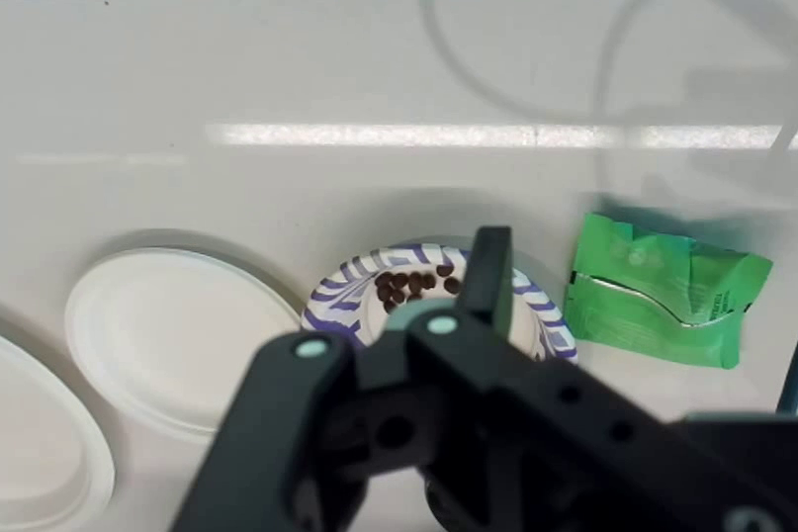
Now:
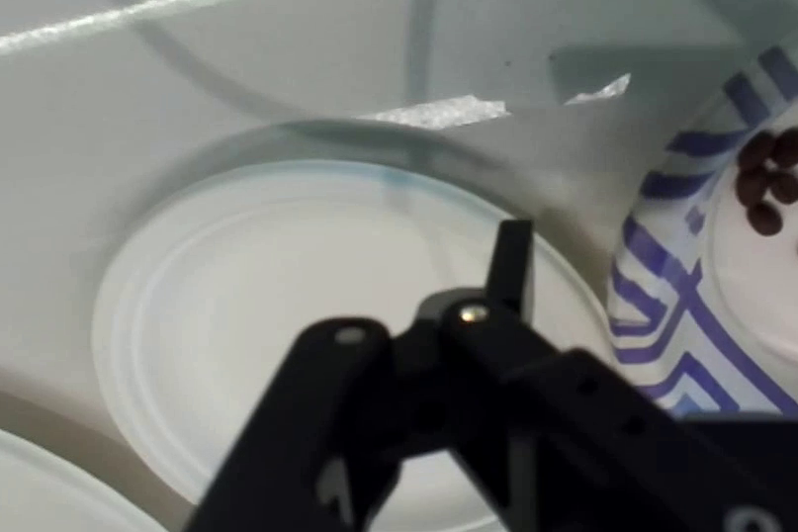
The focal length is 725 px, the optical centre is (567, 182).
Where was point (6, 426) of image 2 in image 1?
[8, 340]
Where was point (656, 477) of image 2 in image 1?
on the gripper
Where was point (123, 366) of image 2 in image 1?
[77, 322]
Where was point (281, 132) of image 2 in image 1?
[172, 232]
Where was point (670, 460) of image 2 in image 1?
on the gripper
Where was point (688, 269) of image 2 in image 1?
[348, 325]
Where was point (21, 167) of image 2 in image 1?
[45, 224]
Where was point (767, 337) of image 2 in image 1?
hidden
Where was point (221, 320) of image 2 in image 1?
[130, 308]
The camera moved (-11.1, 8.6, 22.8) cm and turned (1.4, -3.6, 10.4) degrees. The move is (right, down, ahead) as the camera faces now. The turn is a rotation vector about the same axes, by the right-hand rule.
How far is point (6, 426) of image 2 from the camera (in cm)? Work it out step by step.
Match in image 1: (8, 340)
Lens distortion: small
Corrected for the turn = (8, 340) rotated by (-1.4, 3.6, -10.4) degrees = (111, 442)
Parallax in x = 111 - 6 = 105 px
Pixels from centre = 111 - 567 = -456 px
Depth = (focal length * move right - pixels from centre * move ahead) / parallax = (725 * (-11.1) - (-456) * 22.8) / 105 = (-8047.5 - (-10396.8)) / 105 = 2349.3 / 105 = 22.4 cm
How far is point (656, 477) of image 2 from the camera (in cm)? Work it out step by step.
Match in image 1: it moves with the camera, so can't triangulate
Depth by eye ≈ 7.5 cm
